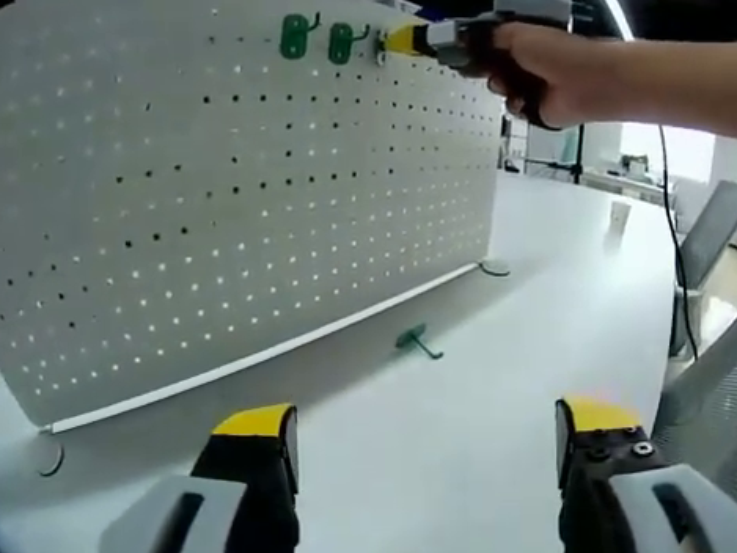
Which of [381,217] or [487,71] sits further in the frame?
[381,217]

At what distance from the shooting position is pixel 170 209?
23.4 cm

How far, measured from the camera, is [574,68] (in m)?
0.161

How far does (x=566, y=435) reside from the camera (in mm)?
79

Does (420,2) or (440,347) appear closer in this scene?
(440,347)

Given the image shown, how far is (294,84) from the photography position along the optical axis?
0.259 meters

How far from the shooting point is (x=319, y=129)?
293 mm

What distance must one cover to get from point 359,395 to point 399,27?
0.388 m

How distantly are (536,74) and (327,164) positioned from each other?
0.210 metres

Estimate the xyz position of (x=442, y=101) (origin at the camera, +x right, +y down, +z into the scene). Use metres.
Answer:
(0.089, -0.224, 0.377)

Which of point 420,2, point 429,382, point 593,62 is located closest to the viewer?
point 593,62

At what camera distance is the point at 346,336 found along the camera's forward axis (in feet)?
1.273

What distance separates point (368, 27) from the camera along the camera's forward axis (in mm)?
272

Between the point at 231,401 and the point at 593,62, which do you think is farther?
the point at 231,401

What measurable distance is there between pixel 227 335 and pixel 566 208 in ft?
3.861

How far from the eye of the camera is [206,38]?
192 millimetres

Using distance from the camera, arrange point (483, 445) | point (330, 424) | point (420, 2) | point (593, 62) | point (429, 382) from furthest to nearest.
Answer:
point (420, 2) > point (429, 382) > point (330, 424) > point (483, 445) > point (593, 62)

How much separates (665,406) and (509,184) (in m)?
1.380

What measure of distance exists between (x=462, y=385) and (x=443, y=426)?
0.189ft

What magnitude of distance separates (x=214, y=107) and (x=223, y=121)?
1.5 centimetres

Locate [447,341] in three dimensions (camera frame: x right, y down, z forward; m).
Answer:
(0.090, 0.077, 0.376)

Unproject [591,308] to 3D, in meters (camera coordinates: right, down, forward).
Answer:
(0.333, 0.055, 0.420)

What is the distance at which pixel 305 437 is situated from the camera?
25.4 centimetres
